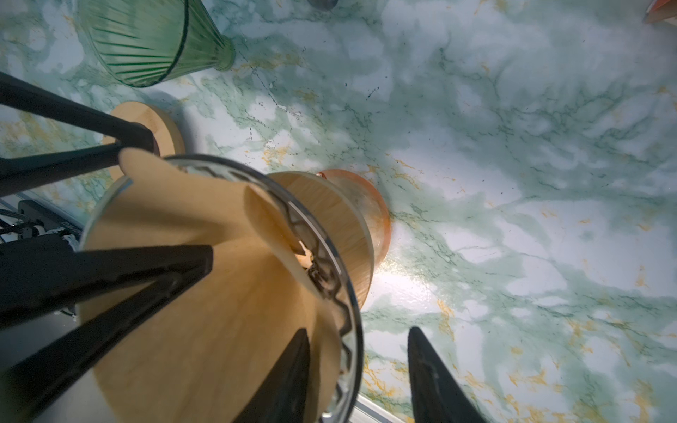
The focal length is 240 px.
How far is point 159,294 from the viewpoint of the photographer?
8.9cm

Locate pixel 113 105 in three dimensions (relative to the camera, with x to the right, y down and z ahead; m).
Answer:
(-0.291, -0.111, 0.279)

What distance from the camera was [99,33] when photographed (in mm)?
176

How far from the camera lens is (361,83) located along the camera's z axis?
21.1 centimetres

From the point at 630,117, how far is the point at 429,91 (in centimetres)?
14.5

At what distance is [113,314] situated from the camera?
82mm

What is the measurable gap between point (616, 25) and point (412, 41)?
0.461ft

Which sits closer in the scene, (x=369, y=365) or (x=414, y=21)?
(x=414, y=21)

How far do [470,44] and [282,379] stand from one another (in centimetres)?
23.2

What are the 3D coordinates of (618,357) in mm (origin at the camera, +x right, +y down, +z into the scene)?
(222, 122, 201)

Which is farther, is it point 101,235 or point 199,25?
point 199,25

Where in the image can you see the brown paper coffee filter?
(219, 330)

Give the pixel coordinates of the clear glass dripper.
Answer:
(344,289)

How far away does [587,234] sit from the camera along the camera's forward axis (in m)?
0.191

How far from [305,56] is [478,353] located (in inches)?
12.23

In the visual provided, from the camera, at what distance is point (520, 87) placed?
0.185 metres

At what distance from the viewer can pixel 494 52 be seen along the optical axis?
18.5 cm

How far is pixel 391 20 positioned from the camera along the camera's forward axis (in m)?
0.197
